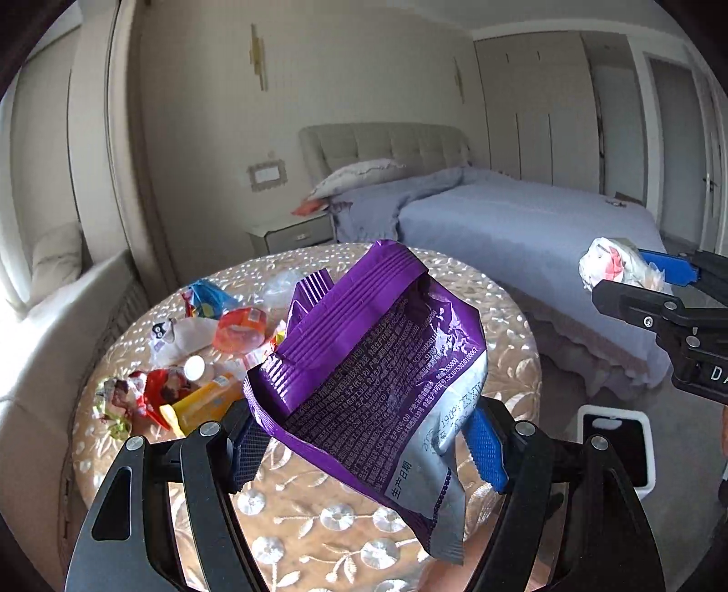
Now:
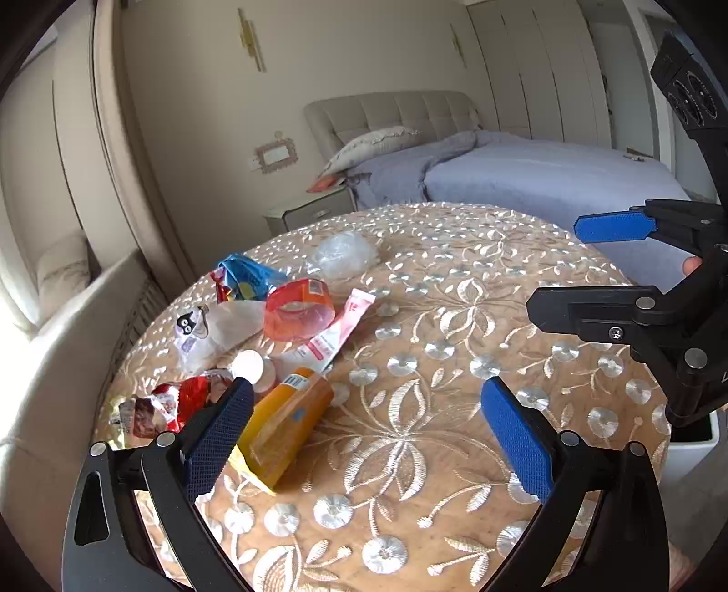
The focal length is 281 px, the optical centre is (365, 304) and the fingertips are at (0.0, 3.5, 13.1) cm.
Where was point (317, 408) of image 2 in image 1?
[231, 399]
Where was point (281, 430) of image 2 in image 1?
[205, 409]
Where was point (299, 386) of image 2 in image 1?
[222, 384]
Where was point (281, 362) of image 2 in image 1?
[221, 368]
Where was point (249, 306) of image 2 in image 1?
[208, 323]
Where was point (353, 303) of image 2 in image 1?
[278, 331]
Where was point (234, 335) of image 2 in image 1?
[193, 344]
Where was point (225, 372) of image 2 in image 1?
[180, 369]
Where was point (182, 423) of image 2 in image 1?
[146, 398]
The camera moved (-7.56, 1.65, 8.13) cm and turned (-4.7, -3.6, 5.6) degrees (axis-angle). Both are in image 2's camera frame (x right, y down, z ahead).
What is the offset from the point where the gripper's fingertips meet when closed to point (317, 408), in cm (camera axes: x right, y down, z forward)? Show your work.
In image 1: (231, 399)
Lens distortion: too large to triangulate
Depth ≈ 18.4 cm
Right of the camera ≈ -3.3 cm
Down from the camera ≈ 7.2 cm
From the fingertips = (right, down, depth) - fingertips = (-3.3, 7.2, 18.4) - (0.0, 3.5, 13.1) = (-3.3, 3.7, 5.3) cm
Between the fingers? no
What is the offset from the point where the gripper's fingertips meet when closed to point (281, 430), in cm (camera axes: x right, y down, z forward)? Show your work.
In image 1: (205, 409)
Lens distortion: too large to triangulate
Depth ≈ 15.4 cm
Right of the camera ≈ -5.2 cm
Down from the camera ≈ 7.7 cm
From the fingertips = (right, down, depth) - fingertips = (-5.2, 7.7, 15.4) - (0.0, 3.5, 13.1) = (-5.2, 4.2, 2.3) cm
Between the fingers? no
